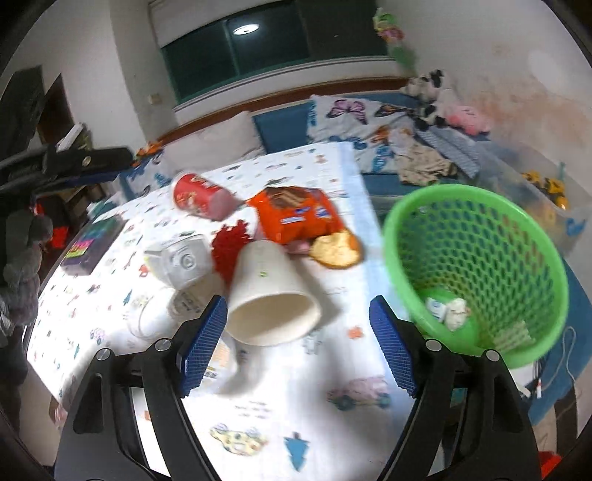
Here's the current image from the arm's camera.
The image puts pixel <375, 162> at a depth of 990 millimetres.
The image puts pixel <210, 212> at a depth of 354 millimetres.
The image puts pixel <266, 252> at a depth of 202 millimetres.
